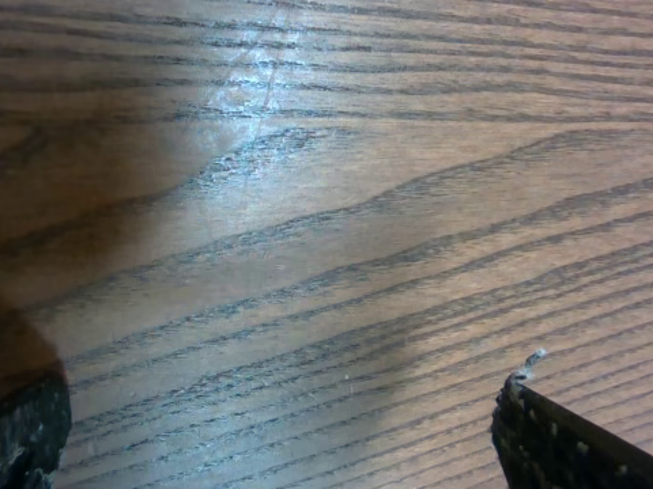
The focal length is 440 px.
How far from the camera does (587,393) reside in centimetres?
16.0

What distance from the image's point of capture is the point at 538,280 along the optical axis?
0.137 meters

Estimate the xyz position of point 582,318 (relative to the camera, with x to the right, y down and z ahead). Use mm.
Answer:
(82, 24, 149)

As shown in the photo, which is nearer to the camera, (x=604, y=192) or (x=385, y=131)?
(x=385, y=131)

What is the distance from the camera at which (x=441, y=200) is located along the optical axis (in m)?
0.117

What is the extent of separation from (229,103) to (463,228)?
69mm

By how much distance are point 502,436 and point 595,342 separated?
0.258ft

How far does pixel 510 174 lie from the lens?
12.4 centimetres

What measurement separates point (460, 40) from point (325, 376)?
0.296 feet

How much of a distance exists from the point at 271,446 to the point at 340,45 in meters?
0.101

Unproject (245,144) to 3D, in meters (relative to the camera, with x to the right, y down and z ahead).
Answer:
(-0.018, -0.022, 0.095)

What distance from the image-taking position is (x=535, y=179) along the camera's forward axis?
127mm

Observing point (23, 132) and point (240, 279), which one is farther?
point (240, 279)

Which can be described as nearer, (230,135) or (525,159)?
(230,135)

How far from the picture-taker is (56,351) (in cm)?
9.0

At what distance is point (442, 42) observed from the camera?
0.350 feet

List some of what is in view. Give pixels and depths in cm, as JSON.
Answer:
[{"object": "faint pale scuff", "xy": [250, 82], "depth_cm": 9.2}]

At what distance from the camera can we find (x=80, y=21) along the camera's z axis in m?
0.078
